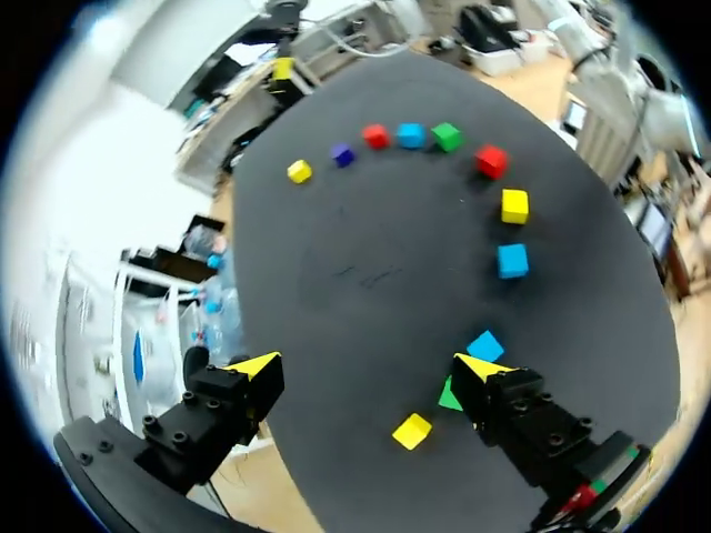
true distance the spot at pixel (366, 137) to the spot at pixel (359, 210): 13.7 cm.
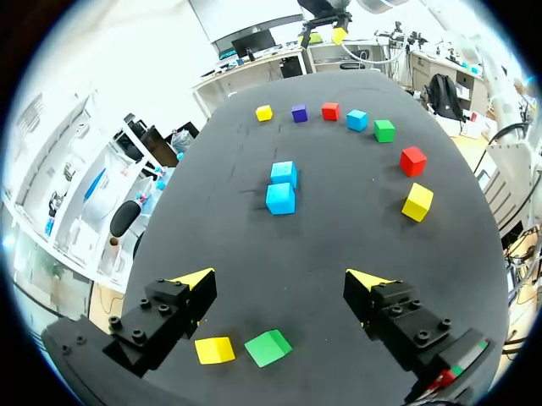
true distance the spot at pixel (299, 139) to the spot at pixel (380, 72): 58.0 cm.
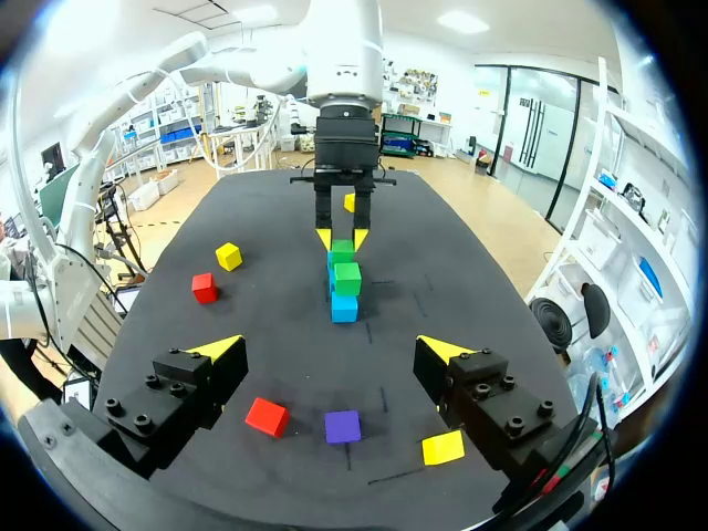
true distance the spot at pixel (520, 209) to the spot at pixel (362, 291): 348.1 cm.
